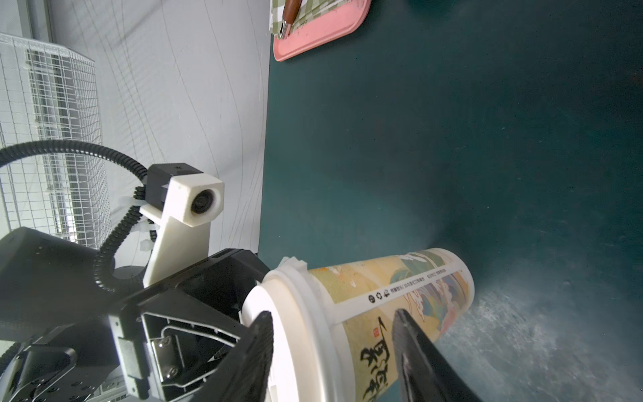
the cup forward separation from the jaw tips along the tool axis - 20 millimeters
lateral gap from the gripper to the cup - right: 4 millimeters
